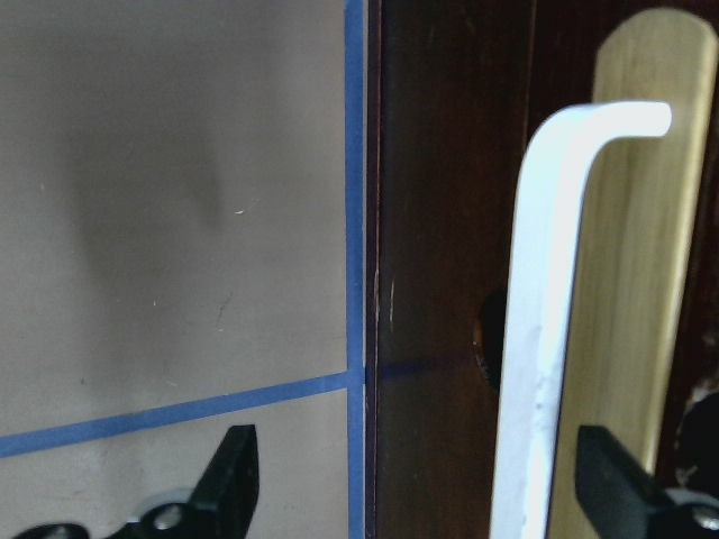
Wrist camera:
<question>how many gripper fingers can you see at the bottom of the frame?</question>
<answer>There are two gripper fingers visible.</answer>
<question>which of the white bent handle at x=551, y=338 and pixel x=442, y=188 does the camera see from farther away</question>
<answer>Pixel x=442, y=188 is further away.</answer>
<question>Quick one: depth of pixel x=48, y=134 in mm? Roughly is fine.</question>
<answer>I'd say 215 millimeters.</answer>
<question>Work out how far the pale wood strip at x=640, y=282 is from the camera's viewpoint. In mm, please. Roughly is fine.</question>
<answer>Roughly 126 millimeters from the viewpoint.</answer>
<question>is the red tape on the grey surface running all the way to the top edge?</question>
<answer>The tape is blue, not red; it does reach the top.</answer>
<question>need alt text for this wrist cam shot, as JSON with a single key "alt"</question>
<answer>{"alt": "Wrist camera view of a white bent handle on a pale wood backing against dark wood, beside a grey surface marked with blue tape"}</answer>
